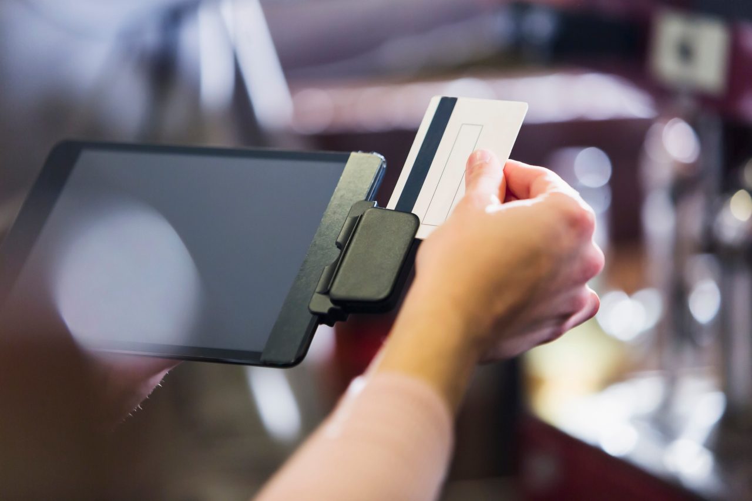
* **3D dist the white card at <451, 153> to the black card reader attachment at <365, 264> (mm):** 71
* **the white card at <451, 153> depth (from camera) (mm):** 525
* **farther target (the spot at pixel <188, 185>, the black card reader attachment at <365, 264>):** spot at pixel <188, 185>
* **lens-to-spot at pixel <217, 265> distance (mm):** 556
* **the spot at pixel <553, 207> z-depth (mm):** 486
